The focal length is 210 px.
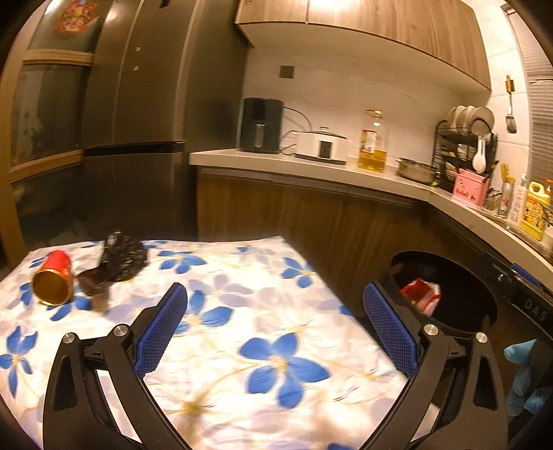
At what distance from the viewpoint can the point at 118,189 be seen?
76.9 centimetres

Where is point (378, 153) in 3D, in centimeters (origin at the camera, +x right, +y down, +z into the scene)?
(53.8, -38.4, 97.6)

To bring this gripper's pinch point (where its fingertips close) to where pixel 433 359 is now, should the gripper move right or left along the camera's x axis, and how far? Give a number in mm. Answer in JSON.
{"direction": "right", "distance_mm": 53}

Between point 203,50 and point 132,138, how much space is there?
46.9cm

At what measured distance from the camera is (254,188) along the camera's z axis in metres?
0.82

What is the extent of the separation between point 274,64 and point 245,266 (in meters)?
1.29

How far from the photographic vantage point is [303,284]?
1.214ft

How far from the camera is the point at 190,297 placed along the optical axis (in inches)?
10.91

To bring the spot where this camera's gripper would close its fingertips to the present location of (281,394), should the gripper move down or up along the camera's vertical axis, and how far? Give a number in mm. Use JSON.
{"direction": "down", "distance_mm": 130}

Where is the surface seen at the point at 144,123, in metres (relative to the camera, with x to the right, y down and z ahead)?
(-0.505, -0.398, 0.643)

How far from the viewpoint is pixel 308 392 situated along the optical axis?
0.546 ft

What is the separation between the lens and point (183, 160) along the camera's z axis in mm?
752

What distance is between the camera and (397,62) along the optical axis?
0.91m

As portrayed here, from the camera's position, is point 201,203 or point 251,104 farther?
point 251,104

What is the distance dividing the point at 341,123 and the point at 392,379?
1290 millimetres

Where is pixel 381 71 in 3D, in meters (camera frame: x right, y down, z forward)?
(0.677, -0.990, 0.972)

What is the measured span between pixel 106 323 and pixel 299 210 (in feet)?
2.39

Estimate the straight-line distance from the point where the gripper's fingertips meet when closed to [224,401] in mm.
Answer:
139

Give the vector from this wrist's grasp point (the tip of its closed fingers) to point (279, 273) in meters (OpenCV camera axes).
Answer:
(0.009, 0.052, 0.265)

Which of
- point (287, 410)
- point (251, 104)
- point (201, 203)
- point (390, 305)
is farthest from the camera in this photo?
point (251, 104)

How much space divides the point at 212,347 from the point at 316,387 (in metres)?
0.12

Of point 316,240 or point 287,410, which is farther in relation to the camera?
point 316,240

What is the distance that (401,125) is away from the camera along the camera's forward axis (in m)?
1.08

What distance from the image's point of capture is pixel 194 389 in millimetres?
152

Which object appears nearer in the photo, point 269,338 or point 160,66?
point 269,338

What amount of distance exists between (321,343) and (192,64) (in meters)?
0.93

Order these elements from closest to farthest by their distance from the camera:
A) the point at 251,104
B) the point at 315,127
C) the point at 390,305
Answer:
the point at 390,305 < the point at 251,104 < the point at 315,127
